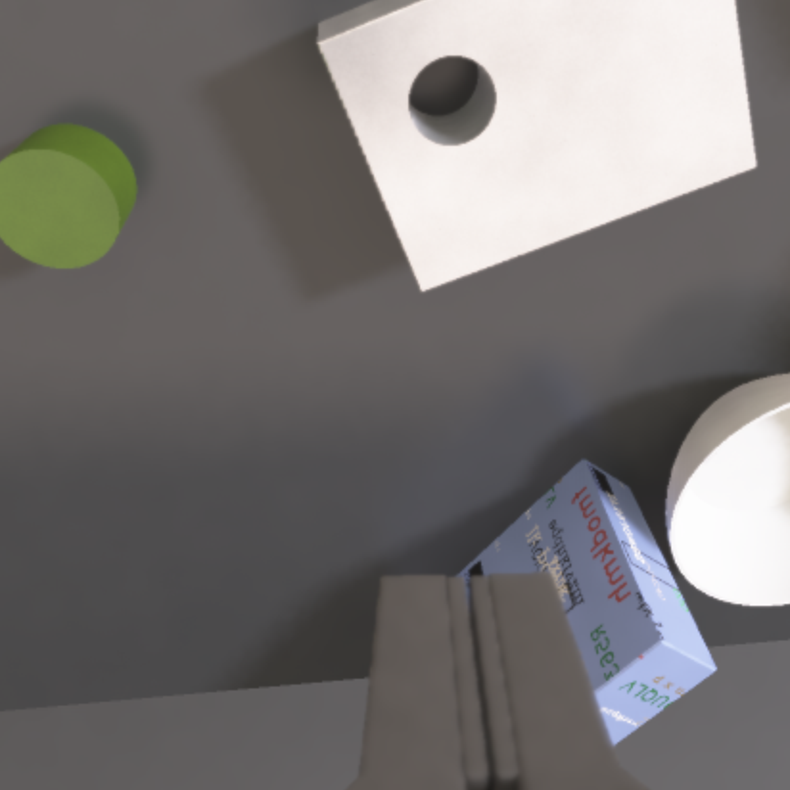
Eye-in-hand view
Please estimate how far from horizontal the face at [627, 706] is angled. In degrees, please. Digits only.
0
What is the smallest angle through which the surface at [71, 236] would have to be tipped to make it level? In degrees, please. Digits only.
0
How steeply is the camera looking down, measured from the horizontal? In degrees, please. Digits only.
55
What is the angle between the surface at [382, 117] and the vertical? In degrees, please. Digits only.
90
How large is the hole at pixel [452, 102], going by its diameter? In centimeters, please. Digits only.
2.7
